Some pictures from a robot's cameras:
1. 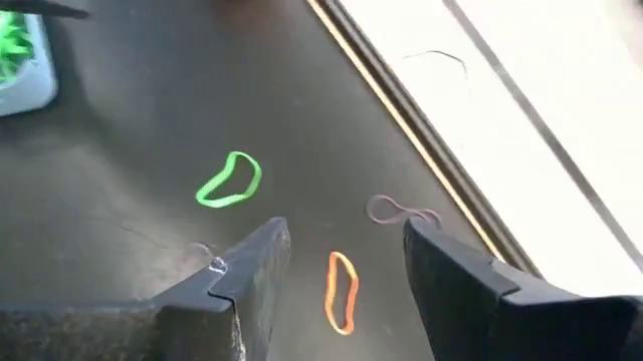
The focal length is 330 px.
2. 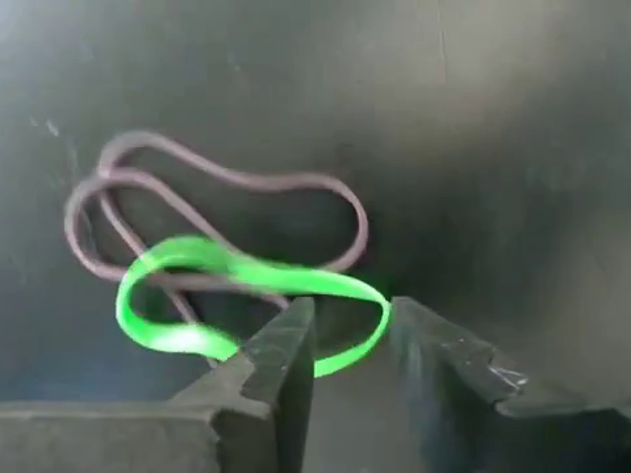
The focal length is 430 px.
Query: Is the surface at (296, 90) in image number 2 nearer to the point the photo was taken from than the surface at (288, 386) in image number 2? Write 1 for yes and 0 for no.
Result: 0
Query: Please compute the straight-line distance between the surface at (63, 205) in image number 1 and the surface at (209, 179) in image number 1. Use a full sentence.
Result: The real-world distance between the surface at (63, 205) in image number 1 and the surface at (209, 179) in image number 1 is approximately 134 millimeters.
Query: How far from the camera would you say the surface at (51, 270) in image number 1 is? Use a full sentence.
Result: Relative to the camera, the surface at (51, 270) in image number 1 sits at a depth of 293 millimeters.
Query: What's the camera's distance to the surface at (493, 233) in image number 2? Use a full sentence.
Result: The surface at (493, 233) in image number 2 lies at roughly 111 millimeters from the camera.
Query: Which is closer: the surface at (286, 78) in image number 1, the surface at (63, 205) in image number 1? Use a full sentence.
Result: When the surface at (286, 78) in image number 1 and the surface at (63, 205) in image number 1 are compared by distance to the camera, the closer is the surface at (63, 205) in image number 1.
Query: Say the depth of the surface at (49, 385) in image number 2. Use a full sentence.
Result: The surface at (49, 385) in image number 2 appears at a camera distance of 127 millimeters.
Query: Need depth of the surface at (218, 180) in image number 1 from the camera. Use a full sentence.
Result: From the lens, the surface at (218, 180) in image number 1 is about 338 millimeters away.
